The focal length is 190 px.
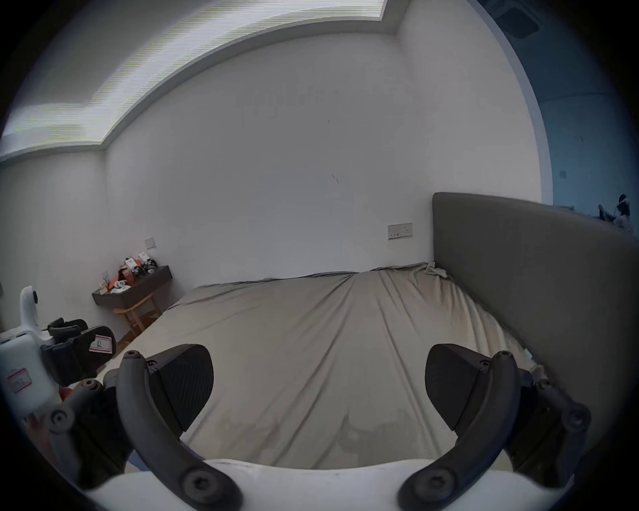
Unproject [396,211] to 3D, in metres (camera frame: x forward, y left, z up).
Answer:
(1.204, -0.520, 0.293)

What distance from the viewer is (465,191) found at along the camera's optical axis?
100.6 centimetres

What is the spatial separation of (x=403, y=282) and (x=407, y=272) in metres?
0.16

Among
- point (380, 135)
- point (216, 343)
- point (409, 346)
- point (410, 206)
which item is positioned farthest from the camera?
point (410, 206)

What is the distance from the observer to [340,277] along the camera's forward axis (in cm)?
129.3

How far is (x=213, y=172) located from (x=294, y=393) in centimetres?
142.8

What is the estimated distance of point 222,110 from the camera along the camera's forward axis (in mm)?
1027

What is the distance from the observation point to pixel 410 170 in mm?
1106

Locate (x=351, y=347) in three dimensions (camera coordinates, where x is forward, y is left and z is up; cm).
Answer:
(67.6, -12.2, -35.1)

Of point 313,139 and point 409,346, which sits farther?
point 313,139

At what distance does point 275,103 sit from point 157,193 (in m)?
1.25

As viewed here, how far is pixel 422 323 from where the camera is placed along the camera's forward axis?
0.71 m

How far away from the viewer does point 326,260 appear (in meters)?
1.34

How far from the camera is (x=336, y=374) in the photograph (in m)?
0.56

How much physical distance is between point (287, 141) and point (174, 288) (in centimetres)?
168.5

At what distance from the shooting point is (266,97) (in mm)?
999

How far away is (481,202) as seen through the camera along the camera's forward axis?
0.63 m

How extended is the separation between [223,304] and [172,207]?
0.96 metres

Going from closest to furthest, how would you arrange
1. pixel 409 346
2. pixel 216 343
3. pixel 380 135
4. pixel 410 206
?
pixel 409 346
pixel 216 343
pixel 380 135
pixel 410 206

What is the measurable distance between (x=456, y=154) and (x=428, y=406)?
54.26 inches

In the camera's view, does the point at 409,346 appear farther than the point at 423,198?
No

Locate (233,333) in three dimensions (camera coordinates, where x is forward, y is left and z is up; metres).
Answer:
(0.840, 0.423, -0.385)
